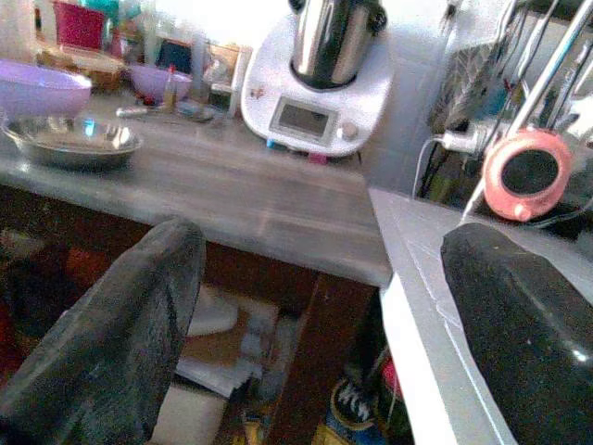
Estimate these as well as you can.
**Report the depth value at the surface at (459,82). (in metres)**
0.796 metres

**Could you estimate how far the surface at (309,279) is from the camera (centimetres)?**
39.0 centimetres

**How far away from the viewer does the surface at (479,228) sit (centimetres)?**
9.2 centimetres

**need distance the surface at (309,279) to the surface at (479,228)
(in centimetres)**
30.5 centimetres

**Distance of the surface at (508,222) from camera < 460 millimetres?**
no

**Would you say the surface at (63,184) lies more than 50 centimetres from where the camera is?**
no

